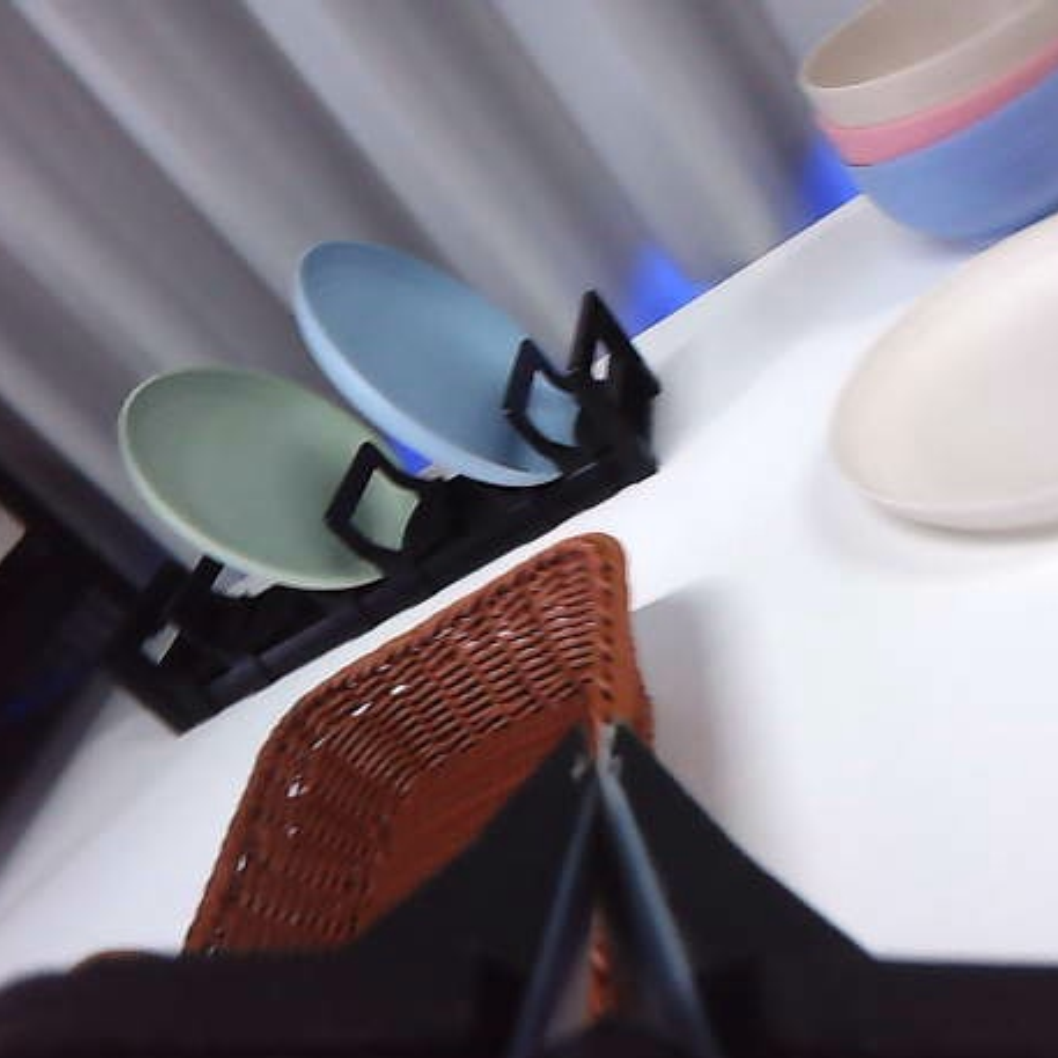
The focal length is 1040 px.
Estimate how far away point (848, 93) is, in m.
0.512
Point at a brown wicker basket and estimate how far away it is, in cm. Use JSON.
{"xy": [383, 774], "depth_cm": 49.4}
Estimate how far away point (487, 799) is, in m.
0.456
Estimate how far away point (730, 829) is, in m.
0.367
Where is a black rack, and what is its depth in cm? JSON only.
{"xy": [234, 647], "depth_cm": 74.4}
